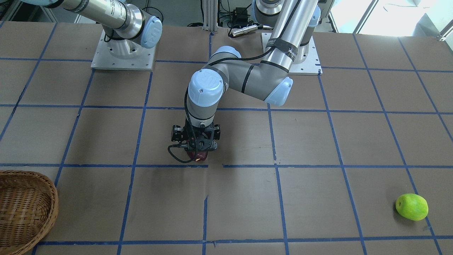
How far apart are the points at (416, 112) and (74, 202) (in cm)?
130.6
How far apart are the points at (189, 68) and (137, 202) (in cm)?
58.3
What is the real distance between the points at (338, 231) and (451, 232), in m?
0.356
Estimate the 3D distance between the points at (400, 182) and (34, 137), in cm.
129.4
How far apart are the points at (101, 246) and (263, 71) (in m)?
0.669
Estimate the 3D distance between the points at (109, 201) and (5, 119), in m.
0.533
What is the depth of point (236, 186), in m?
0.820
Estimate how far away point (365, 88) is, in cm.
105.7
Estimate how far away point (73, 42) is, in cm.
111.0
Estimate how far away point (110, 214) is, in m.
0.761
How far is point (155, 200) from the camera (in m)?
0.789
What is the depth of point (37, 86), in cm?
98.7
